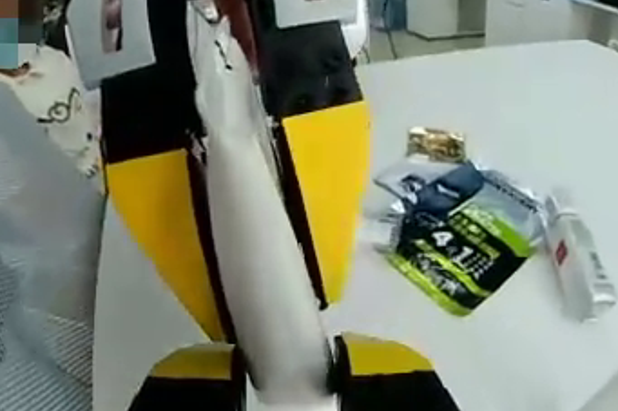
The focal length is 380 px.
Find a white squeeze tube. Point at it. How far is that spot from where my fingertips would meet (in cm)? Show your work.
Where the fingertips would meet: at (324, 327), depth ~ 12.8 cm
White squeeze tube: at (270, 297), depth ~ 8.3 cm
Ahead = object depth - fingertip depth = 8.3 - 12.8 = -4.5 cm
Right of the fingertips ~ -1.6 cm
Down from the fingertips ~ -2.7 cm
Total distance = sqrt(ahead**2 + right**2 + down**2) = sqrt((-4.5)**2 + (-1.6)**2 + (-2.7)**2) = 5.5 cm
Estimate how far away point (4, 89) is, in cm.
28.8
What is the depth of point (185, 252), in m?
0.085
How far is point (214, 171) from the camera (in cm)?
8.1
